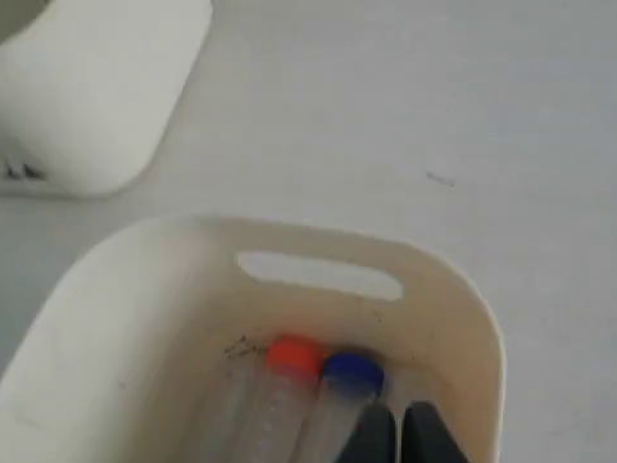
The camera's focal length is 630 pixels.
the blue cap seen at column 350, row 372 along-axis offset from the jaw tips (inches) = 8.0
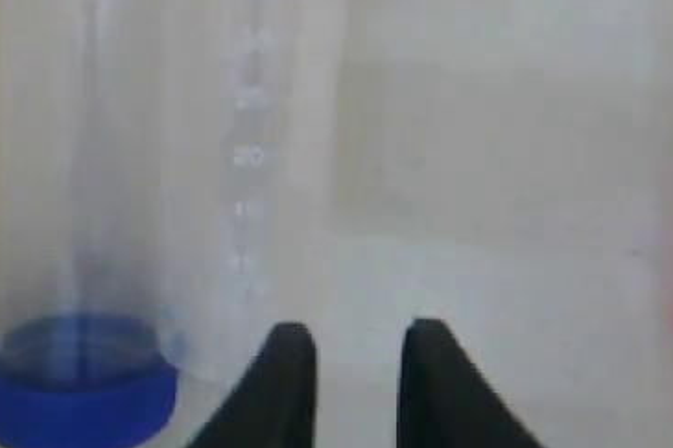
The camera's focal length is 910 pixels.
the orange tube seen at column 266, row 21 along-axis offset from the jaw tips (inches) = 2.4
